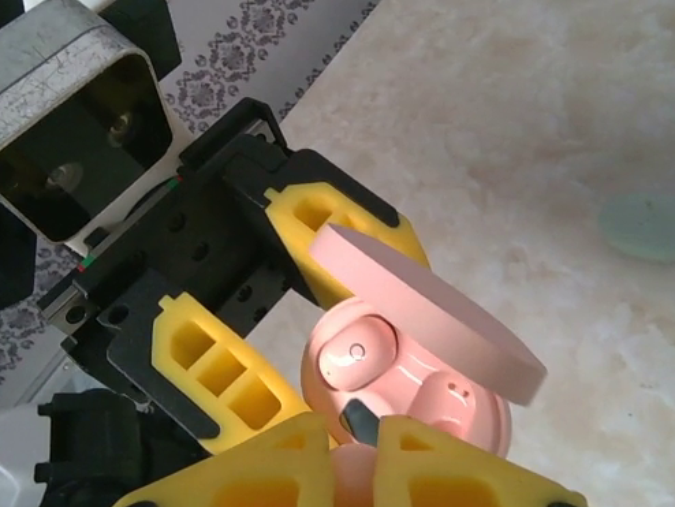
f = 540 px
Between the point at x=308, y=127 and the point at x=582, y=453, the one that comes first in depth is the point at x=582, y=453.
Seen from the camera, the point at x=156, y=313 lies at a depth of 5.9 in.
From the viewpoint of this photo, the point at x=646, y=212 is 14.6 in away.
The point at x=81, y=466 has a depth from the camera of 15.1 in.
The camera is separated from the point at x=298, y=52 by 27.9 in.
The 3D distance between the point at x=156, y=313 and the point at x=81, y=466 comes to 11.7 in.
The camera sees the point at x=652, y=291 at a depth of 13.6 in.
